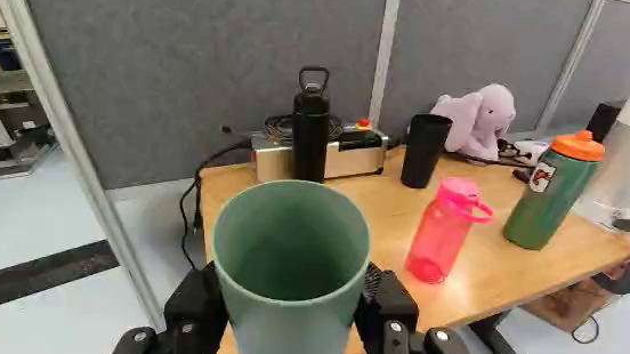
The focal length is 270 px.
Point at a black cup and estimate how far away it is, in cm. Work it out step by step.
Pixel: (426, 149)
Endpoints: (411, 187), (433, 114)
Apparent size = sqrt((433 - 411)^2 + (187 - 114)^2) = 76 px
Physical size: about 18.2 cm
Depth = focal length * physical size / apparent size = 270 * 18.2 / 76 = 64.7 cm
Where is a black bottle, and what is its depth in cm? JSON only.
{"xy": [312, 135], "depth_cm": 53.8}
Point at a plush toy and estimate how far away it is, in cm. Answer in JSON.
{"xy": [479, 119], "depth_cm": 75.3}
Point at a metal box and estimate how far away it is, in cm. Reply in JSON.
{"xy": [354, 155], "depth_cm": 70.4}
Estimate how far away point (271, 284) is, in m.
0.194
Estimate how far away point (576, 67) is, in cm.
103.9
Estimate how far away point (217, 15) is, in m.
0.636
